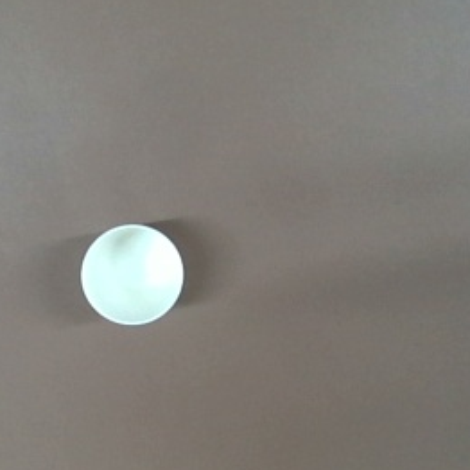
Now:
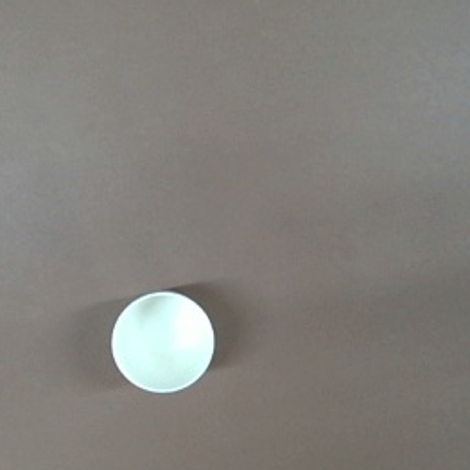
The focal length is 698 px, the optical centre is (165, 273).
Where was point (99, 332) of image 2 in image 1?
[70, 266]
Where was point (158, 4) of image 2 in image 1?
out of view
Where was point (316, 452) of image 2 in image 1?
[283, 390]
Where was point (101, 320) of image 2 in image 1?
[72, 254]
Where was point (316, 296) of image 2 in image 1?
[288, 235]
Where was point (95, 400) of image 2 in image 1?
[66, 335]
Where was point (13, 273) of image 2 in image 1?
out of view
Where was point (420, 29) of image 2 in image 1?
out of view
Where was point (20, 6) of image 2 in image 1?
out of view
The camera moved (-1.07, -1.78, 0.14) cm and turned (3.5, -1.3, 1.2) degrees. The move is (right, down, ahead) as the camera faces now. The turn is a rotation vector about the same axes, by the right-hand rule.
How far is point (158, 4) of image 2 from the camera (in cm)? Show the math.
Match in image 1: out of view, so can't triangulate
Estimated depth ≈ 57.8 cm
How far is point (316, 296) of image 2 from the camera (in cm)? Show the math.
Match in image 1: (288, 235)
Lens distortion: small
Corrected for the turn = (288, 235) rotated by (-3.5, 1.3, -1.2) degrees = (304, 275)
Shift in y = 275 − 296 = -21 px
Pixels from centre = 275 − 273 = 2 px
Depth = (focal length × move down − pixels from centre × move ahead) ÷ shift = (698 × (-1.78) − 2 × 0.14) ÷ (-21) = (-1242.44 − 0.28) ÷ (-21) = -1242.72 ÷ (-21) = 59.2 cm
